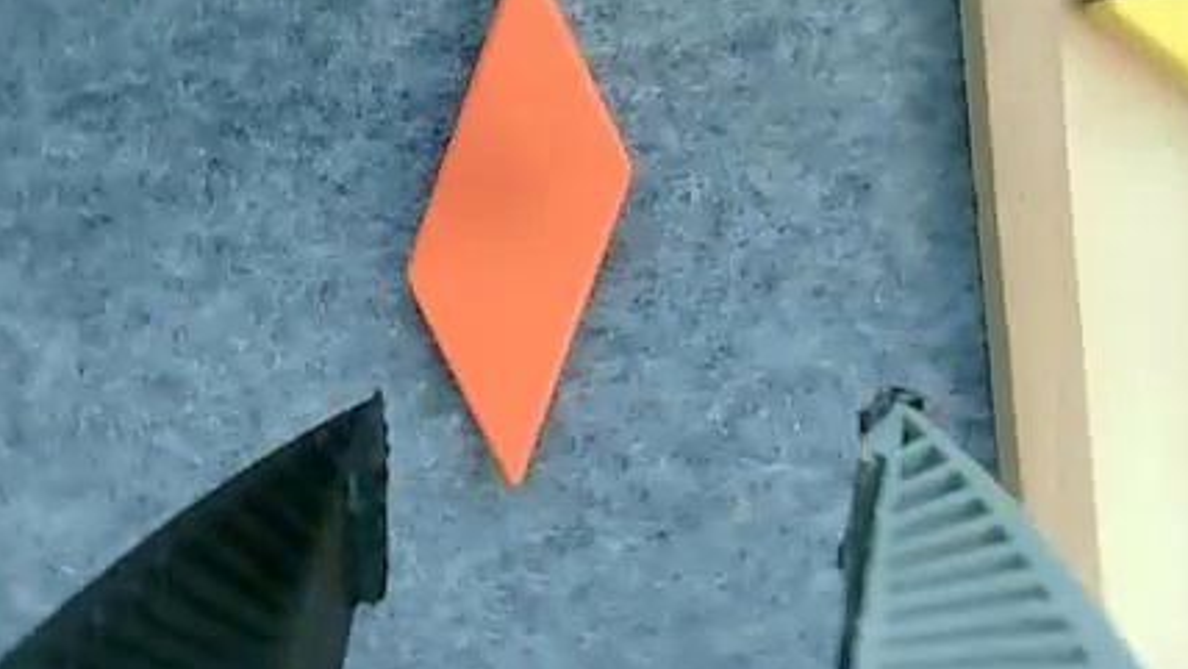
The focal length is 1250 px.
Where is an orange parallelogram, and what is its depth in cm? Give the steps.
Pixel: (523, 209)
Edge pixels: (435, 186), (607, 247)
Apparent size = sqrt((607 - 435)^2 + (247 - 186)^2) = 182 px
Real size: about 2.5 cm
Distance from the camera = focal length * real size / apparent size = 1250 * 2.5 / 182 = 17.2 cm
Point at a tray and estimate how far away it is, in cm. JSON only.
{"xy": [1017, 267], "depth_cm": 16.7}
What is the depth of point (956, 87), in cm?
17.2
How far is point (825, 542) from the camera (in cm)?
18.1
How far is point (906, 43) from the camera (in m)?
0.17
